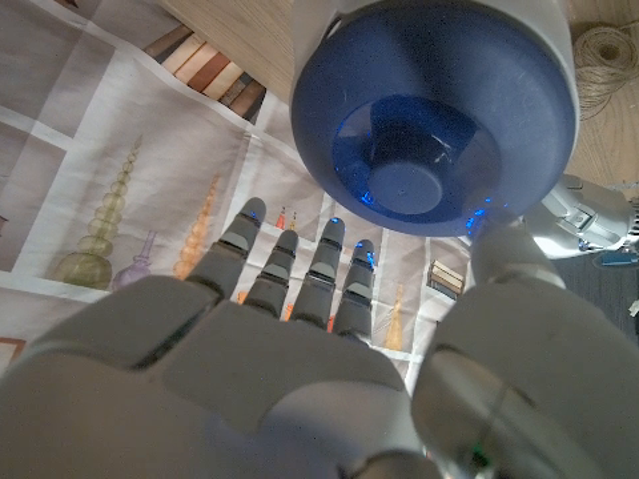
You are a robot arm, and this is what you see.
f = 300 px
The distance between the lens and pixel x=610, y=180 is 54.3 cm.
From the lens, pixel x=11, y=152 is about 36.2 cm away.
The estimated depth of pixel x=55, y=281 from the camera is 37.6 cm.
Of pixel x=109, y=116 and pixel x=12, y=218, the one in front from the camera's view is pixel x=12, y=218.
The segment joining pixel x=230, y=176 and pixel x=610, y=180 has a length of 69.9 cm.
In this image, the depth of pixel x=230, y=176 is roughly 51.1 cm.
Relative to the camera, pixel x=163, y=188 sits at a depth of 45.4 cm.
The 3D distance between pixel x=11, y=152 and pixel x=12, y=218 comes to 7.1 cm.
